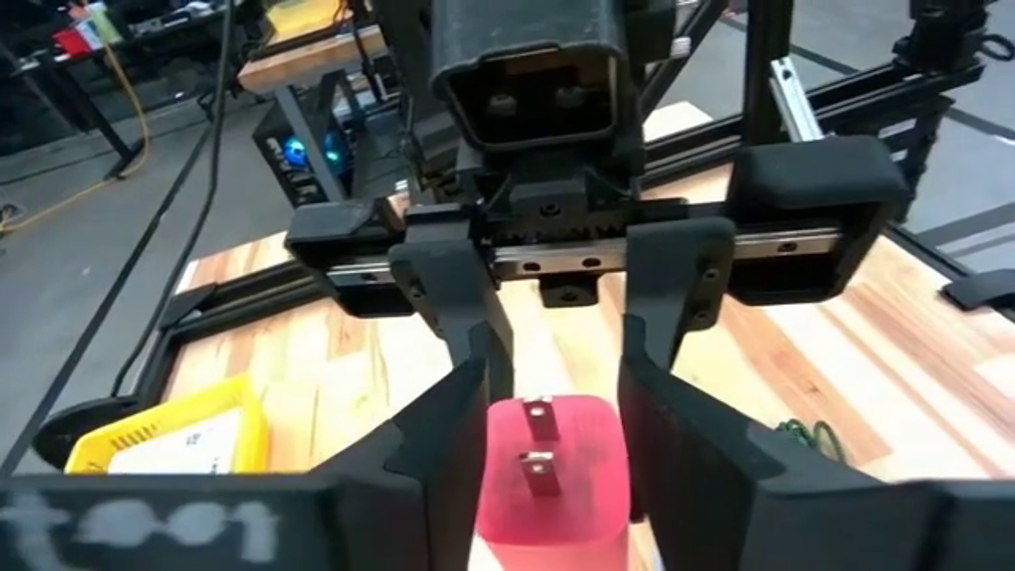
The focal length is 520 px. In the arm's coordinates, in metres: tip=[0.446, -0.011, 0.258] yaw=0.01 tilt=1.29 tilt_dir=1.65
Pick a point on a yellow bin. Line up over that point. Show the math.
Yellow bin: pixel (230, 395)
Where the gripper would land: (570, 420)
Offset right in the image ≈ -0.310 m
Offset up in the image ≈ 0.226 m
Image right, in the arm's axes = (cos(yaw), sin(yaw)) = (cos(0.01), sin(0.01)) = (1.000, 0.010)
Image up, in the arm's axes = (-sin(yaw), cos(yaw)) = (-0.010, 1.000)
Move = offset right * image right + offset up * image up = -0.310 * (1.000, 0.010) + 0.226 * (-0.010, 1.000) = (-0.312, 0.223) m
Goal = tip + move = (0.446, -0.011) + (-0.312, 0.223) = (0.134, 0.212) m
Distance to move = sqrt((-0.312)^2 + 0.223^2) = 0.384 m
Lined up already (within 0.02 m)? 0.384 >= 0.02, so no
